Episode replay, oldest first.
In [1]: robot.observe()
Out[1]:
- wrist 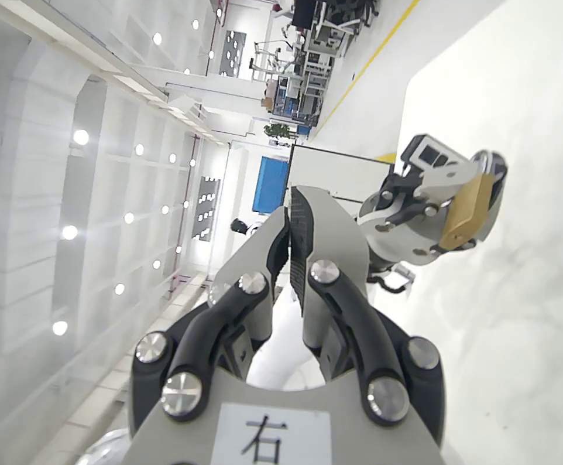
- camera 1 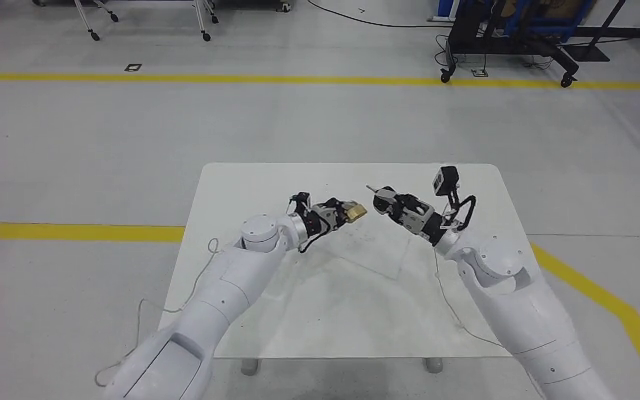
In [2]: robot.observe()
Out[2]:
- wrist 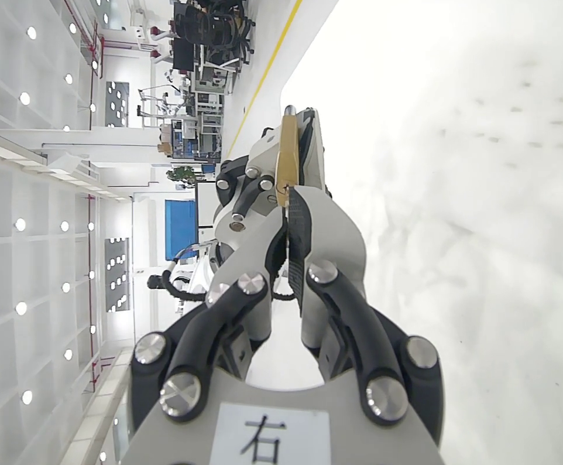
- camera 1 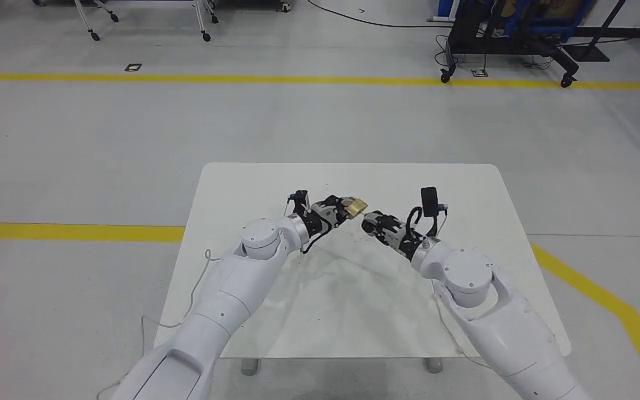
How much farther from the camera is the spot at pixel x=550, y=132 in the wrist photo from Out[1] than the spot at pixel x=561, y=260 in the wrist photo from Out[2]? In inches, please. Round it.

4 inches

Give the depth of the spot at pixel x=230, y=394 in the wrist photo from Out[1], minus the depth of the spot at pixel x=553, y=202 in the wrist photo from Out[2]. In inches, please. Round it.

-4 inches

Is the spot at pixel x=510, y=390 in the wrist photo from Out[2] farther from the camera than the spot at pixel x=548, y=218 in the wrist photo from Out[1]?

no

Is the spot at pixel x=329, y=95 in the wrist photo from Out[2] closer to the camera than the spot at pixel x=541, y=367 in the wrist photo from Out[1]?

no

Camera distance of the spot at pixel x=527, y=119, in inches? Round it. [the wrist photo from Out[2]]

approx. 7 inches

